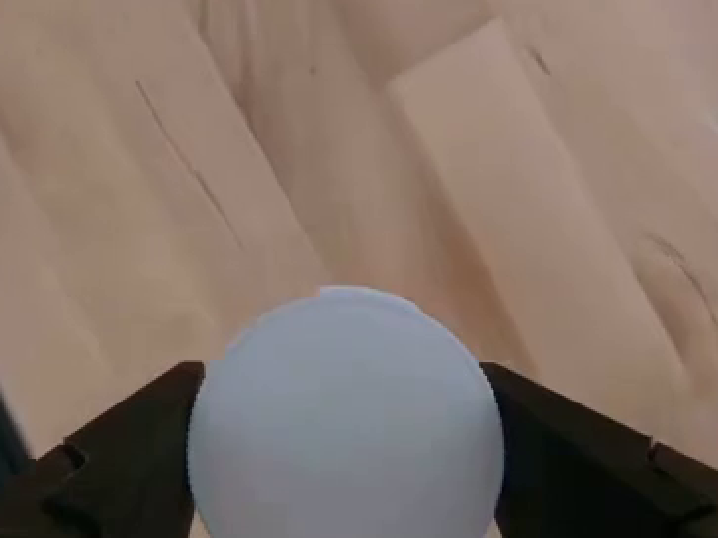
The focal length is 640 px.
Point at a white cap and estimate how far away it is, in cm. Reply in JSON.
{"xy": [349, 434], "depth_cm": 8.9}
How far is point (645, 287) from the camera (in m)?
0.207
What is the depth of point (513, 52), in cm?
21.1
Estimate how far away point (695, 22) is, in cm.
19.9
